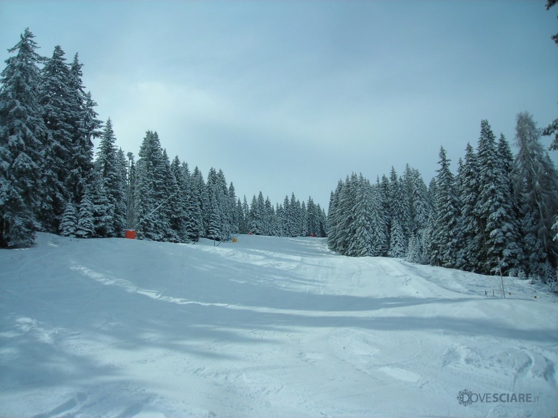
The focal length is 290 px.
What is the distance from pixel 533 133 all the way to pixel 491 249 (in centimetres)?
1022

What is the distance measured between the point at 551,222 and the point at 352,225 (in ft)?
85.5

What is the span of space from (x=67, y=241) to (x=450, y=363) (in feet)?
77.5

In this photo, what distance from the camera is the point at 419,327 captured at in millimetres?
9688

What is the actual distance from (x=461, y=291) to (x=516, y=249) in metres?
11.4

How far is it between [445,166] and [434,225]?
22.5 feet

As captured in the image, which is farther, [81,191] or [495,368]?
[81,191]

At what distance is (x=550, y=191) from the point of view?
75.0 feet

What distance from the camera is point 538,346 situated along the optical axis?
7.79 metres

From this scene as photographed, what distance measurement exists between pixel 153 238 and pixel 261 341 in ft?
99.0

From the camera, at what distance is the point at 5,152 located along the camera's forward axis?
670 inches

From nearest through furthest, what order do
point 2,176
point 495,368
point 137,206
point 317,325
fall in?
point 495,368, point 317,325, point 2,176, point 137,206

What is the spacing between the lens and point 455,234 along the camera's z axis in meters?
29.9

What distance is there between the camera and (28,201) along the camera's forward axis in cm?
1803

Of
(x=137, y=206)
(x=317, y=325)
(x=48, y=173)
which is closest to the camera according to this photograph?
(x=317, y=325)

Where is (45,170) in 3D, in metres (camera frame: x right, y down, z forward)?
(-17.57, -2.93, 21.56)

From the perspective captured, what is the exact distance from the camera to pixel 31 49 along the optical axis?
63.7 feet

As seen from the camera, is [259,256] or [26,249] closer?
[26,249]

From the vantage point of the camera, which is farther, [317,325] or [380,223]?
[380,223]

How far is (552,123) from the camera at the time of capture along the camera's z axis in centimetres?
959

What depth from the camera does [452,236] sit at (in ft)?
98.2

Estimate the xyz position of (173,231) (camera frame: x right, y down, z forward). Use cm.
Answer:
(-1439, 307, 3891)

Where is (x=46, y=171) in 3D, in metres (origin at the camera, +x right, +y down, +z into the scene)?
(-17.48, -2.84, 21.50)
